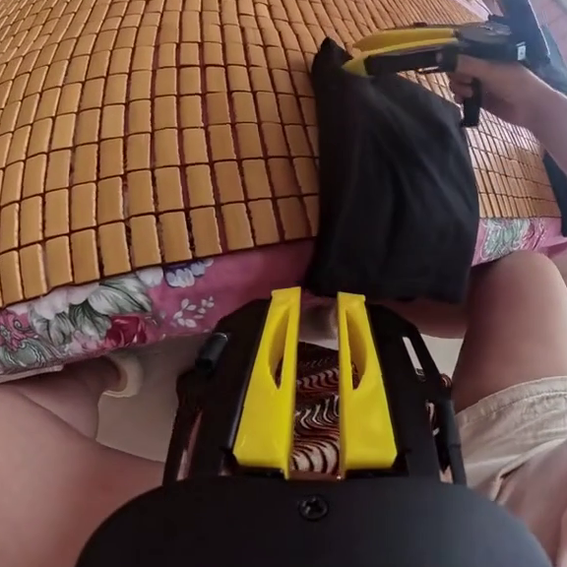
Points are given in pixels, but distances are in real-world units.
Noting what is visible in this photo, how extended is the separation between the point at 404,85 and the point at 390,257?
236 millimetres

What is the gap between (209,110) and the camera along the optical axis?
223 mm

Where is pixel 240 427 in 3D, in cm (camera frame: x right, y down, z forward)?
(-1.2, 3.8, 6.8)

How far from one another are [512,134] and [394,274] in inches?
19.67

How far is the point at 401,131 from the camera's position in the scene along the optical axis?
264 millimetres

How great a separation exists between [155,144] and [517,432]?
0.40 m

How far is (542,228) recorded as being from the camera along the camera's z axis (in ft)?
1.32

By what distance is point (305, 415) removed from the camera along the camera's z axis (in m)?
0.28

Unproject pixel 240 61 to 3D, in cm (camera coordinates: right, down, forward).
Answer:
(-5.3, -23.2, 23.8)

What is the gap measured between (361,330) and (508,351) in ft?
0.91

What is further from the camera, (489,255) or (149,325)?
(489,255)

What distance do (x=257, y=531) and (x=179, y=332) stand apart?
20.8 centimetres

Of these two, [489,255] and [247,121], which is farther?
[489,255]

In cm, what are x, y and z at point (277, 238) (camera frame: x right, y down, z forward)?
(-0.6, -3.7, 22.7)

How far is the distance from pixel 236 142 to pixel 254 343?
0.20 metres

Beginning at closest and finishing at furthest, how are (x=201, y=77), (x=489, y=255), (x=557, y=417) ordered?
(x=557, y=417) → (x=201, y=77) → (x=489, y=255)

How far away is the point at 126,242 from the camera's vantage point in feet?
0.64

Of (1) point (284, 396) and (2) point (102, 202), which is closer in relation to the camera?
(1) point (284, 396)

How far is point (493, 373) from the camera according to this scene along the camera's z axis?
0.781ft

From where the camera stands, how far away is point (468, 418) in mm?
203

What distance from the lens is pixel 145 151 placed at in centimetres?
20.2

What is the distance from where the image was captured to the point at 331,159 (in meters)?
0.24

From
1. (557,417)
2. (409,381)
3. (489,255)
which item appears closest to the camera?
(409,381)
